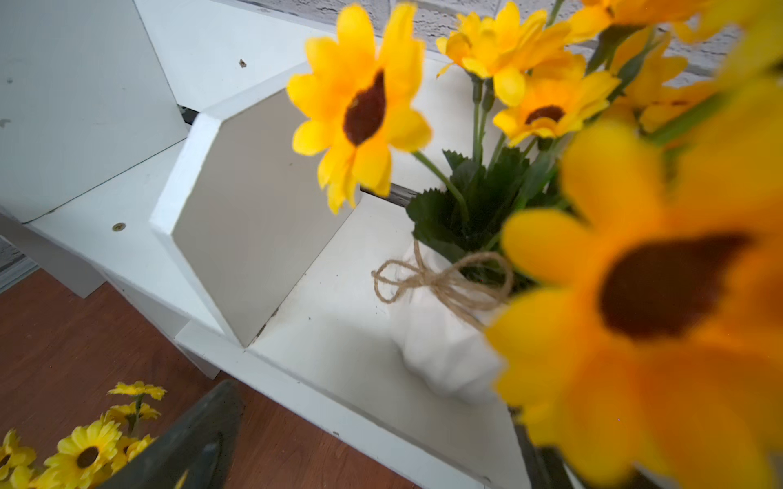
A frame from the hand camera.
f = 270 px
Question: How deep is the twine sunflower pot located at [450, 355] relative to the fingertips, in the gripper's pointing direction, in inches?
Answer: 1.0 in

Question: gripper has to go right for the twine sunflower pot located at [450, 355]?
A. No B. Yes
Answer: B. Yes

